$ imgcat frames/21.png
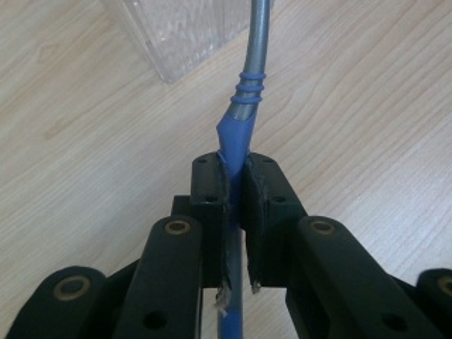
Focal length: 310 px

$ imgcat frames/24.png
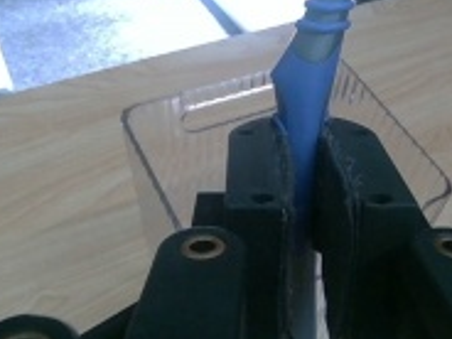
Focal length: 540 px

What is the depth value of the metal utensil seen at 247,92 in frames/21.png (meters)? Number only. 0.091
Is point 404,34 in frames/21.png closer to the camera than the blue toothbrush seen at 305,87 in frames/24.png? No
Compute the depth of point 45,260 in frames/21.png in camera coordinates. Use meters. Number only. 0.194
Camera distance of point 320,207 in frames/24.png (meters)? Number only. 0.095
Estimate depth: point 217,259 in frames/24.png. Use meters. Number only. 0.070
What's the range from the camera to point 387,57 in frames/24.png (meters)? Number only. 0.468
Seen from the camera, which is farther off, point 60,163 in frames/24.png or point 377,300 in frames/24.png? point 60,163 in frames/24.png
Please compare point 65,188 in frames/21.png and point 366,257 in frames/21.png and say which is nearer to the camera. point 366,257 in frames/21.png
